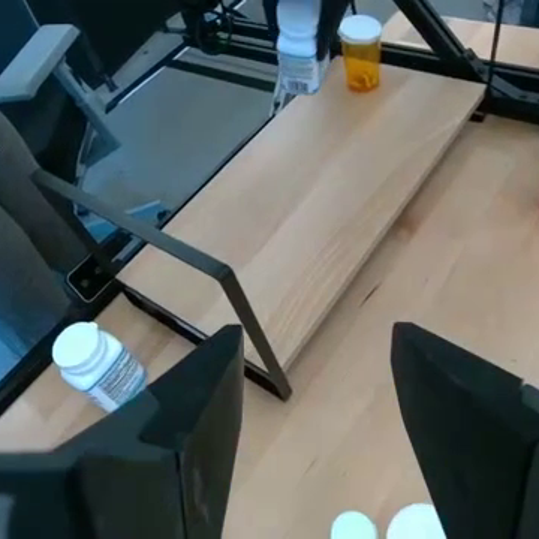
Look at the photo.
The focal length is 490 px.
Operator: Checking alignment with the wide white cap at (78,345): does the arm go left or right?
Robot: Left
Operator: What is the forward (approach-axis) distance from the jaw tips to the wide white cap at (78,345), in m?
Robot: 0.238 metres
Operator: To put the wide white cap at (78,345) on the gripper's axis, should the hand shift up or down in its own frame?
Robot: Down
